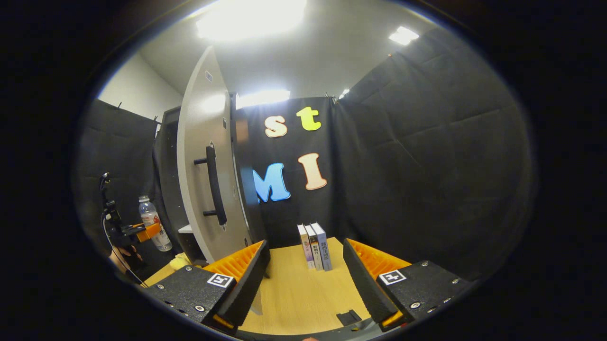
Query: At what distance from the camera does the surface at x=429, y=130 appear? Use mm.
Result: Its depth is about 467 millimeters.
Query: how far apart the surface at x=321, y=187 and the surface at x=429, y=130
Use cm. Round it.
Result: Roughly 82 centimeters in a straight line.
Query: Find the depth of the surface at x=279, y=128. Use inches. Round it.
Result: It's 45 inches away.
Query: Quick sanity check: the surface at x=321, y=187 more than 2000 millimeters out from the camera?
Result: No.
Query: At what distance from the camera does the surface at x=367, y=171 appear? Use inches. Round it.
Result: Approximately 35 inches.
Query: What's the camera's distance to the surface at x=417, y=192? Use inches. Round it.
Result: Its depth is about 22 inches.
